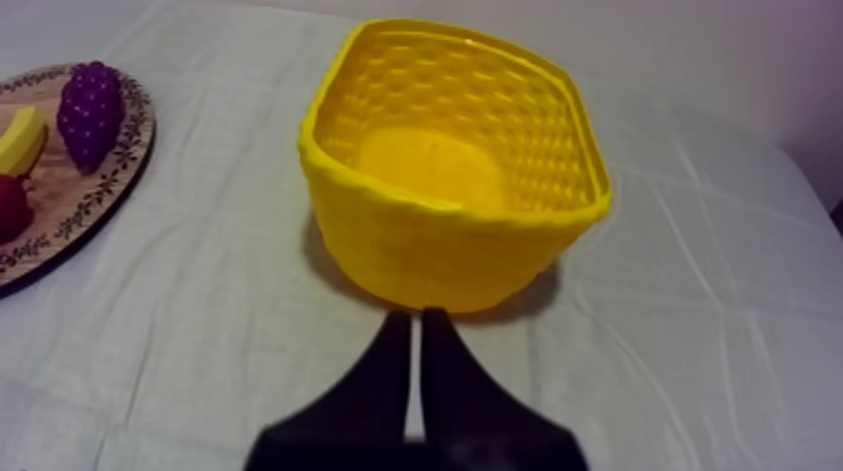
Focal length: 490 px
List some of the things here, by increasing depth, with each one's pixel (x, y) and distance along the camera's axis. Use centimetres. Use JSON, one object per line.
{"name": "round wooden plate", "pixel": [69, 207], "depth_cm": 29.0}
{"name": "purple grape bunch", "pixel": [90, 113], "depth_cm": 30.7}
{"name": "yellow plastic basket", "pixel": [444, 165], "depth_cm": 41.4}

